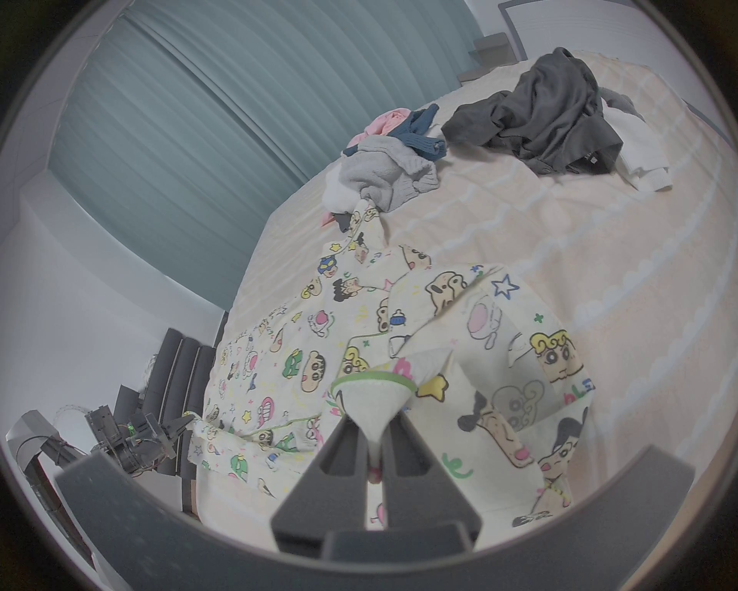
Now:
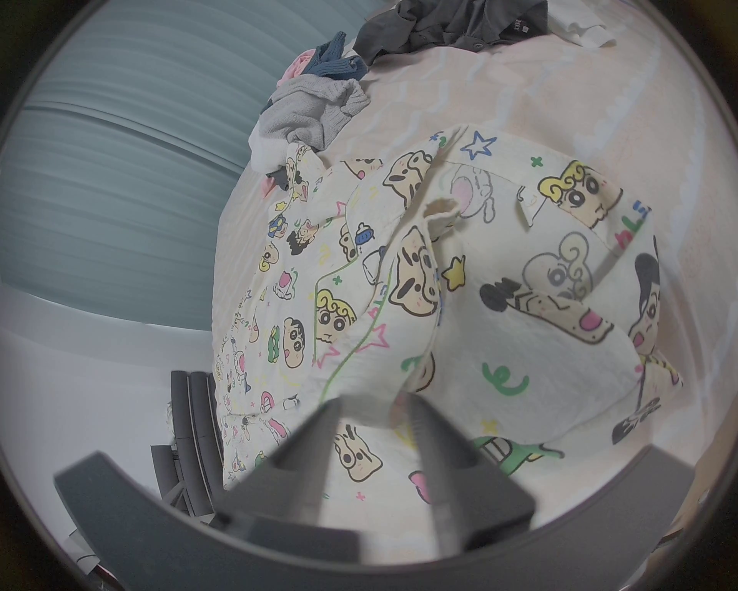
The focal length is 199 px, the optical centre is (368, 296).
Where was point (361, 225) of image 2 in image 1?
[398, 311]
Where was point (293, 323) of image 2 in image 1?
[318, 357]
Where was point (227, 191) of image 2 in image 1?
[285, 192]
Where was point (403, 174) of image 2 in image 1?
[441, 288]
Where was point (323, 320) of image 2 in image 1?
[346, 370]
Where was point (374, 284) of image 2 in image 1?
[392, 358]
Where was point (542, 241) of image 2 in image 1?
[516, 377]
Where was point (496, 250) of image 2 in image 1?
[484, 371]
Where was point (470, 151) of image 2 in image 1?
[497, 287]
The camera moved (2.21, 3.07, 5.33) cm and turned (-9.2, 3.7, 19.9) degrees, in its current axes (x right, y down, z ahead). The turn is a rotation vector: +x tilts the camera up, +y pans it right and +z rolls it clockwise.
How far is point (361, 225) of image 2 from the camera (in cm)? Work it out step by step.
Same point in image 1: (398, 311)
Lens distortion: small
Without the rotation = (398, 311) rotated by (9.2, -3.7, -19.9) degrees = (383, 271)
Shift in y = 271 - 225 = 46 px
Pixels from centre = 271 - 296 = -25 px
Depth = (focal length × move down - pixels from centre × move ahead) / shift = (199 × 3.07 - (-25) × 5.33) / 46 = (610.93 - (-133.25)) / 46 = 744.18 / 46 = 16.2 cm
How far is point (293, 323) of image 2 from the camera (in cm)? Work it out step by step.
Same point in image 1: (318, 357)
Lens distortion: small
Without the rotation = (318, 357) rotated by (9.2, -3.7, -19.9) degrees = (325, 340)
Shift in x = 325 - 293 = 32 px
Pixels from centre = 325 - 368 = -43 px
Depth = (focal length × move right - pixels from centre × move ahead) / shift = (199 × 2.21 - (-43) × 5.33) / 32 = (439.79 - (-229.19)) / 32 = 668.98 / 32 = 20.9 cm
